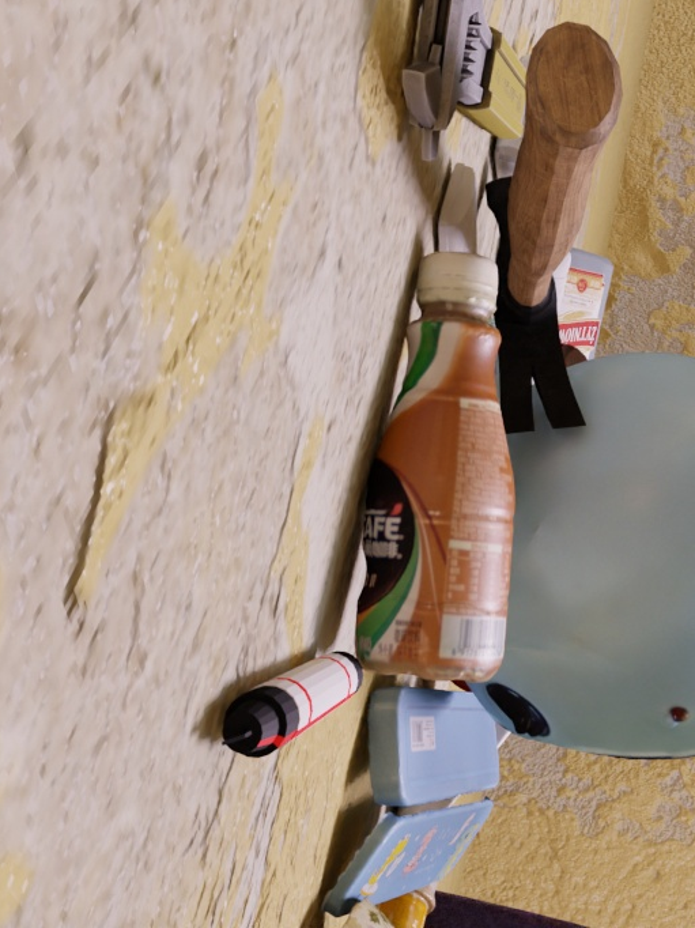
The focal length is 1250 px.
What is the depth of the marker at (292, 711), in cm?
39.7
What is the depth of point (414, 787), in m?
0.696
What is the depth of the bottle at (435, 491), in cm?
49.5
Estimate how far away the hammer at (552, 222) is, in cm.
49.8
